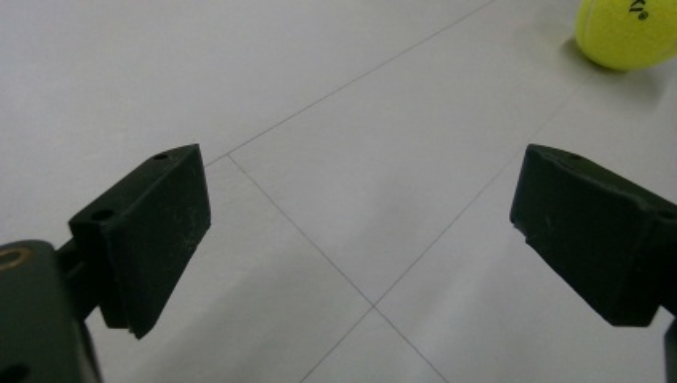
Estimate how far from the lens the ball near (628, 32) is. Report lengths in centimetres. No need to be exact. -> 20 centimetres
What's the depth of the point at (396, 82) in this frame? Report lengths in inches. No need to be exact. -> 8 inches
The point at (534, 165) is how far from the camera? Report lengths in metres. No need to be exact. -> 0.09 metres
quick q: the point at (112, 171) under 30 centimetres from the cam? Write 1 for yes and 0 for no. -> 1
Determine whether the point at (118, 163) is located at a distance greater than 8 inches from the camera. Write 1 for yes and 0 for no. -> 0
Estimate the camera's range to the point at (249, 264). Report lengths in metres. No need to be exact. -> 0.13 metres
